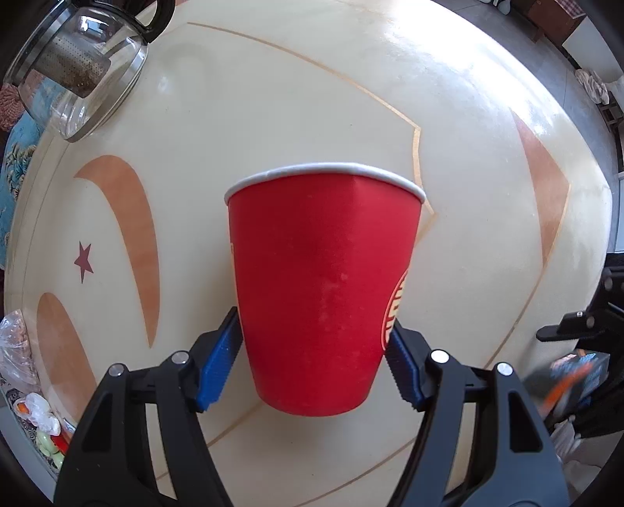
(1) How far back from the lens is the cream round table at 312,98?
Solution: The camera is 14.5 centimeters from the cream round table at 312,98.
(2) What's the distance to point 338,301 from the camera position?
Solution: It's about 7.2 centimeters away.
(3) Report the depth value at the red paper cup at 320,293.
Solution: 7.1 centimeters.
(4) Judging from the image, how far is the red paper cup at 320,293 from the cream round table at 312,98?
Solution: It comes to 14.1 centimeters.
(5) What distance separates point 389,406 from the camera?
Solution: Close to 12.9 centimeters.
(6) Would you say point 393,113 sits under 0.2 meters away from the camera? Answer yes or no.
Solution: Yes.
